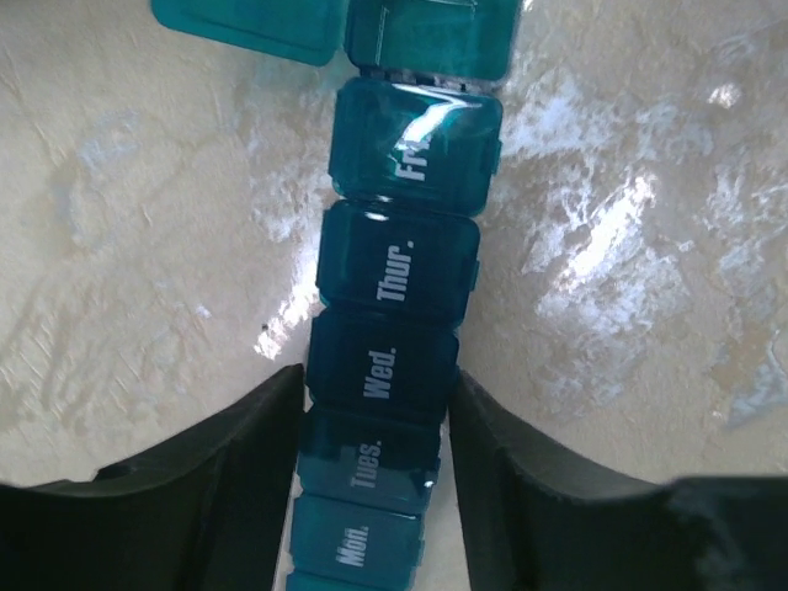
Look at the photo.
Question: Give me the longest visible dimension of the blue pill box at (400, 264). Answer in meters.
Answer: 0.04

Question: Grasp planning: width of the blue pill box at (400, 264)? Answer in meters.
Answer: 0.03

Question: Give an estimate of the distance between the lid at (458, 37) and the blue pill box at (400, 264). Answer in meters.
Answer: 0.05

